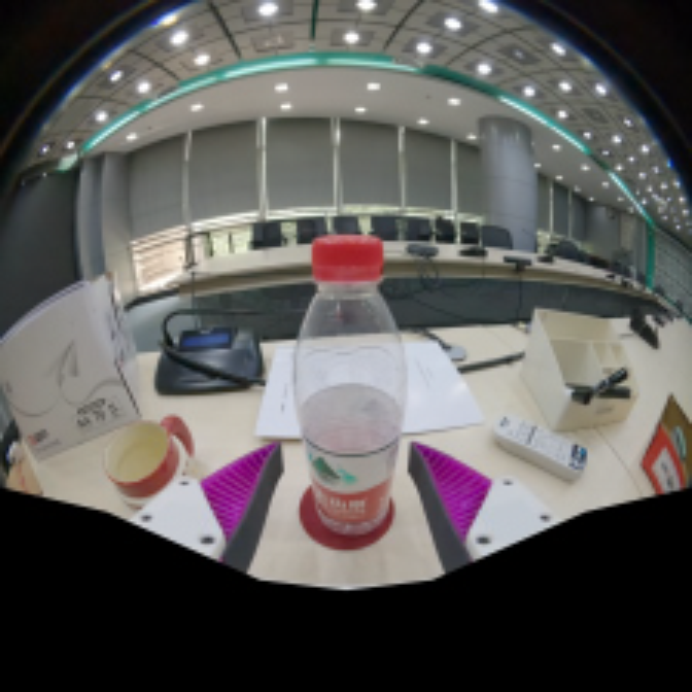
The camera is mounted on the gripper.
The round dark red coaster at (347, 542): less than 10 cm from camera? Answer in JSON.
=> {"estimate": false}
The pale table at (273, 542): less than 29 cm from camera? Answer in JSON.
=> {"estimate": true}
The conference microphone at (211, 350): less than 90 cm from camera? Answer in JSON.
=> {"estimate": true}
The paper cup at (146, 458): less than 9 cm from camera? Answer in JSON.
=> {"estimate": false}
The spot at pixel (545, 217): less than 1000 cm from camera? Answer in JSON.
=> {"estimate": true}
